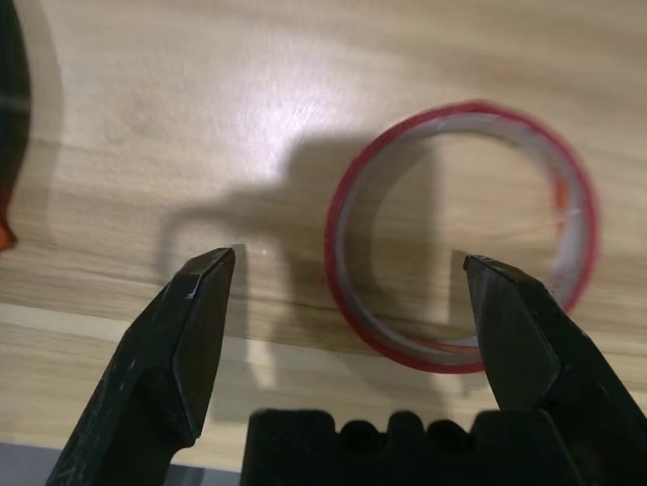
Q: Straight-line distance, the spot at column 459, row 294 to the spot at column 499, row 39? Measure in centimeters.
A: 8.8
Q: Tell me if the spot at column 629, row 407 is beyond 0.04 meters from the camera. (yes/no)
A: yes
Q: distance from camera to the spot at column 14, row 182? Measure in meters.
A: 0.135
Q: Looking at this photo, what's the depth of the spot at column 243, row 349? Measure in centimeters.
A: 14.5
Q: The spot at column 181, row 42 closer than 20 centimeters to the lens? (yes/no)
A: yes
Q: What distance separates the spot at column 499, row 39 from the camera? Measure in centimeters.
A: 13.6
